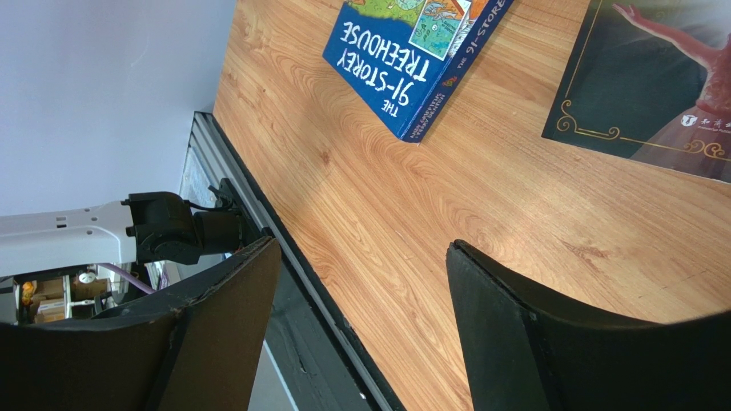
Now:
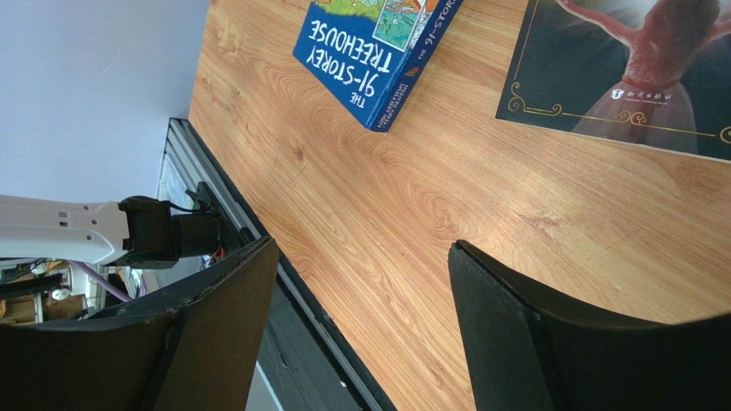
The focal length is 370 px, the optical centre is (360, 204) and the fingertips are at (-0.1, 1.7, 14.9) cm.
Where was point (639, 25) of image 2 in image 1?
[721, 45]
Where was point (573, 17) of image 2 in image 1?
[639, 32]
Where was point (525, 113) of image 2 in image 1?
[576, 135]
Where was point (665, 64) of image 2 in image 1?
out of view
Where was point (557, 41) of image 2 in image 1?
[619, 57]
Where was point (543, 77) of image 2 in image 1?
[600, 96]
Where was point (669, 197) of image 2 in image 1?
out of view
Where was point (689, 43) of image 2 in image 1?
out of view
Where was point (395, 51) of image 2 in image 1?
[433, 59]
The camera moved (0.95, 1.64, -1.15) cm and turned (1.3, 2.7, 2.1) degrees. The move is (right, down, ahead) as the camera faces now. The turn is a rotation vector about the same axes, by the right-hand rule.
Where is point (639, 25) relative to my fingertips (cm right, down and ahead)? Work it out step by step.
Same point in image 1: (721, 45)
Lens distortion: small
Corrected for the turn = (721, 45) rotated by (-1.3, -2.7, -2.1) degrees = (680, 49)
Shift in x = 680 - 639 = 41 px
Pixels from centre = 680 - 360 = 320 px
Depth = (focal length * move right - pixels from centre * move ahead) / shift = (370 * 0.95 - 320 * (-1.15)) / 41 = (351.5 - (-368)) / 41 = 719.5 / 41 = 17.5 cm
Right of the camera: about 13.4 cm
Down from the camera: about -8.6 cm
From the fingertips = (right, down, depth) - fingertips = (13.4, -8.6, 17.5) - (-0.1, 1.7, 14.9) = (13.5, -10.3, 2.6) cm
Between the fingers? no
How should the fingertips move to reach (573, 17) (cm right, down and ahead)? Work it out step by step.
Same point in image 1: (639, 32)
Lens distortion: small
Corrected for the turn = (639, 32) rotated by (-1.3, -2.7, -2.1) degrees = (604, 38)
Shift in x = 604 - 573 = 31 px
Pixels from centre = 604 - 360 = 244 px
Depth = (focal length * move right - pixels from centre * move ahead) / shift = (370 * 0.95 - 244 * (-1.15)) / 31 = (351.5 - (-280.6)) / 31 = 632.1 / 31 = 20.4 cm
Right of the camera: about 11.9 cm
Down from the camera: about -10.4 cm
From the fingertips = (right, down, depth) - fingertips = (11.9, -10.4, 20.4) - (-0.1, 1.7, 14.9) = (12.0, -12.1, 5.5) cm
Between the fingers? no
